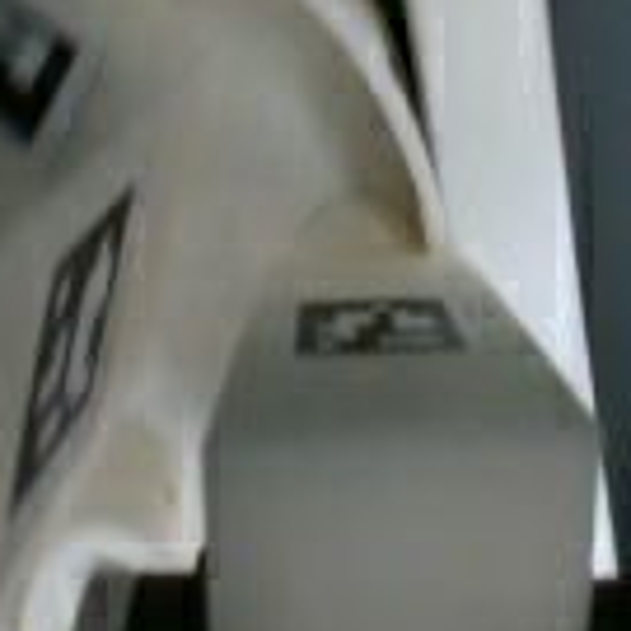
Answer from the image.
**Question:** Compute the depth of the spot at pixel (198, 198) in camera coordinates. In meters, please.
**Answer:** 0.146

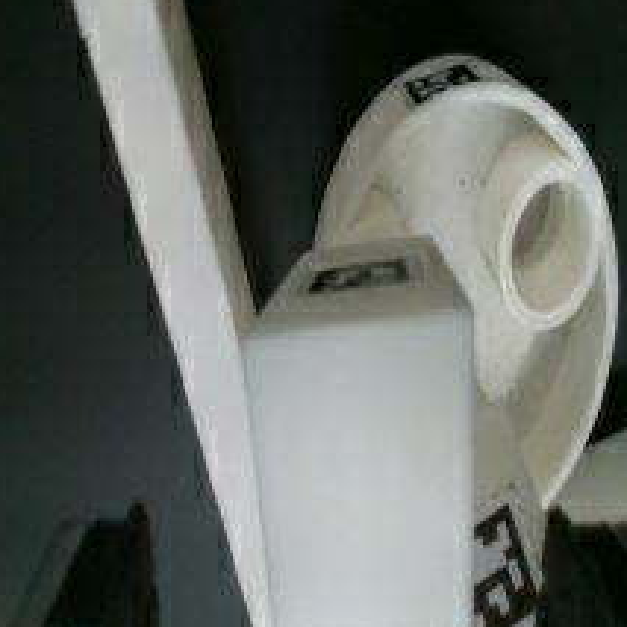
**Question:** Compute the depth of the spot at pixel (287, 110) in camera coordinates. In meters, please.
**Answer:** 0.163

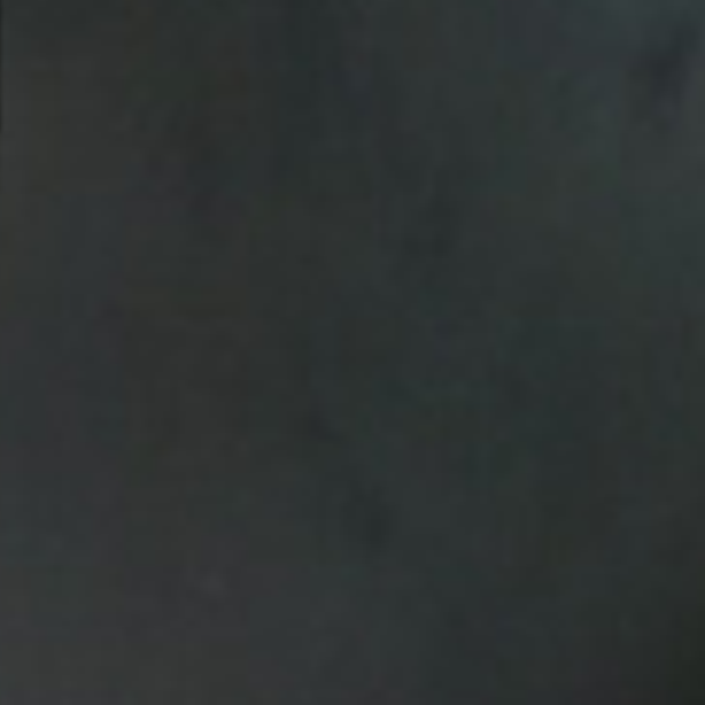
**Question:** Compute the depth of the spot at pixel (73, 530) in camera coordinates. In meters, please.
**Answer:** 0.194

